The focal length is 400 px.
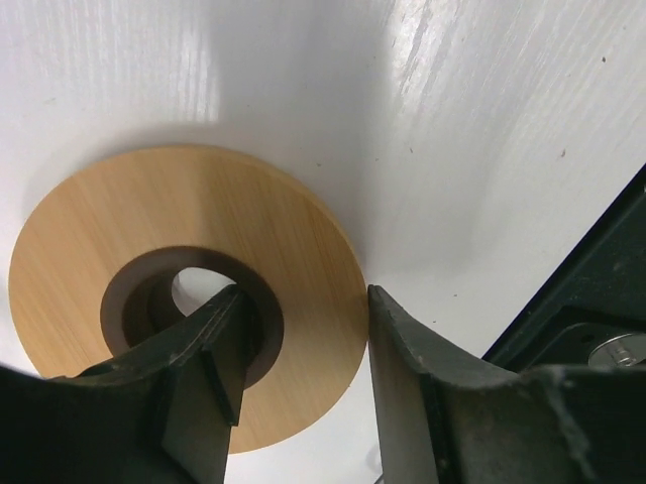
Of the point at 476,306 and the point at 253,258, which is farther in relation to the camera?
the point at 476,306

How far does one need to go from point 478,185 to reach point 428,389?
93 mm

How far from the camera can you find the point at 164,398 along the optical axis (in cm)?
6.4

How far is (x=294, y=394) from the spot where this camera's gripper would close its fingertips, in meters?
0.041

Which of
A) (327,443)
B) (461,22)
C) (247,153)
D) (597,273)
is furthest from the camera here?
(327,443)

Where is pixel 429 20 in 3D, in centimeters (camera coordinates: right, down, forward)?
(2.6, -5.8, 10.1)

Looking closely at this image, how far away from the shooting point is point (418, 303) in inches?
6.77

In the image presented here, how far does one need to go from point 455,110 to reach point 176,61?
8.0 centimetres

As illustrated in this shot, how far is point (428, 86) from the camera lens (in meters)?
0.112

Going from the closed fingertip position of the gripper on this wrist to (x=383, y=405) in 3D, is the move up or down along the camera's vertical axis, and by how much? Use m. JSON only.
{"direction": "down", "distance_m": 0.028}

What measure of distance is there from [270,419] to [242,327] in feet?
0.187

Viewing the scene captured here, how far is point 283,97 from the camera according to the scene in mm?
113

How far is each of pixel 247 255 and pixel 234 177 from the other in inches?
0.99

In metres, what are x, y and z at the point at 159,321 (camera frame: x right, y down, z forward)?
(-0.064, 0.029, 0.151)

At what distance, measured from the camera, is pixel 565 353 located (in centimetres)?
19.3

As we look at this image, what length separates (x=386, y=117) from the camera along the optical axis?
0.387 ft

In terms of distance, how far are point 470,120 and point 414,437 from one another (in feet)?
0.302

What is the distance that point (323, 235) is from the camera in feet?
0.400

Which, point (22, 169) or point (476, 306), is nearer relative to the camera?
point (22, 169)

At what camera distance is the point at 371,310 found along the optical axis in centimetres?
13.2

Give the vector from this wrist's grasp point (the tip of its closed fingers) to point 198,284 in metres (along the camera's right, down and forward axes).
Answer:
(-0.046, -0.001, 0.005)

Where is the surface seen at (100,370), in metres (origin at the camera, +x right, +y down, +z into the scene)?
(-0.040, 0.022, 0.070)

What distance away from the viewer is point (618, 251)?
0.154 metres

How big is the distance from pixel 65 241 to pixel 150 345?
0.189 feet

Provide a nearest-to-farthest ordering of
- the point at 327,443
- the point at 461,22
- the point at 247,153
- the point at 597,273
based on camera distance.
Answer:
the point at 461,22
the point at 247,153
the point at 597,273
the point at 327,443

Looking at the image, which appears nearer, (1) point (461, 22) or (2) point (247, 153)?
(1) point (461, 22)

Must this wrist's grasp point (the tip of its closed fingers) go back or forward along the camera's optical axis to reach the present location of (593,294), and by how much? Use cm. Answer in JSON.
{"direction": "forward", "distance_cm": 2.1}
